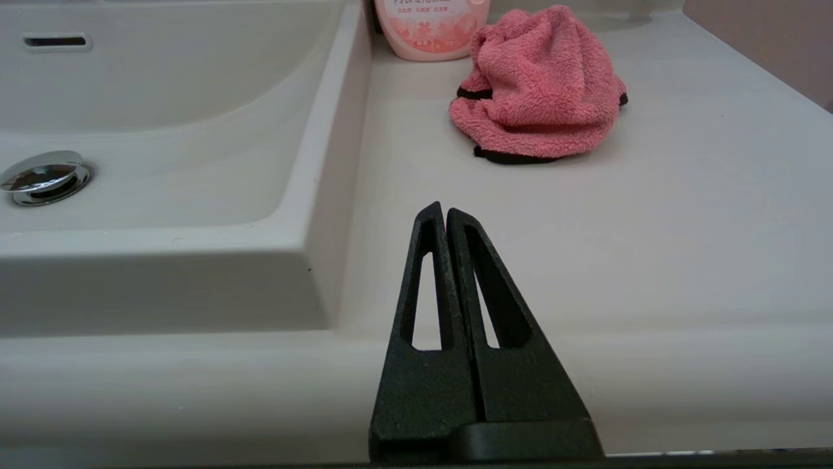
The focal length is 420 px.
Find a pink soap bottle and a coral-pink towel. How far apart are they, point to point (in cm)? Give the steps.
Pink soap bottle: pixel (429, 27), depth ≈ 39.6 cm
Coral-pink towel: pixel (542, 95), depth ≈ 27.9 cm
Offset in the image plane ≈ 12.6 cm
Depth offset = 39.6 - 27.9 = 11.7 cm
Straight-line distance = sqrt(offset in the image plane^2 + depth offset^2) = sqrt(12.6^2 + 11.7^2) = 17.2 cm
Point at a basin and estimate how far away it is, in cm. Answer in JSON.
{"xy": [200, 95], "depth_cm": 41.0}
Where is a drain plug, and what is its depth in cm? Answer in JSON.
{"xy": [50, 174], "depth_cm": 38.7}
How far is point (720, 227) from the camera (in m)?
0.25
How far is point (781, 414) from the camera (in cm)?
19.5
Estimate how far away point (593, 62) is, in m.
0.30
